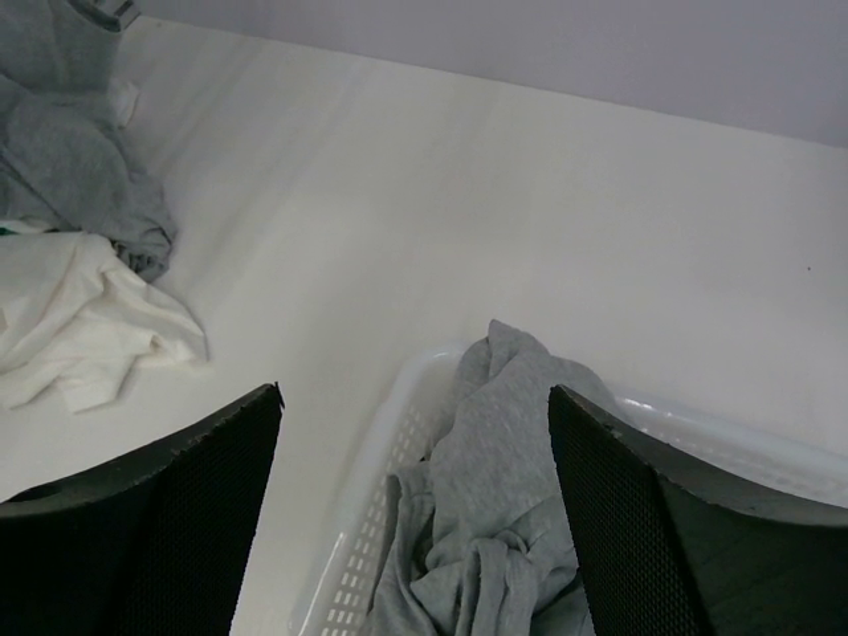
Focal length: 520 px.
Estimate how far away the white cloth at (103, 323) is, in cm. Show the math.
True size ≈ 15.8 cm
Endpoints: (103, 239), (103, 403)
Apparent size = 403 − 239 = 164 px
Distance = focal length × true size ÷ apparent size = 520 × 15.8 ÷ 164 = 50.1 cm
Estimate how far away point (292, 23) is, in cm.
67.8
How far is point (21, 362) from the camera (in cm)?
46.0
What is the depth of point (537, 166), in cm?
58.3
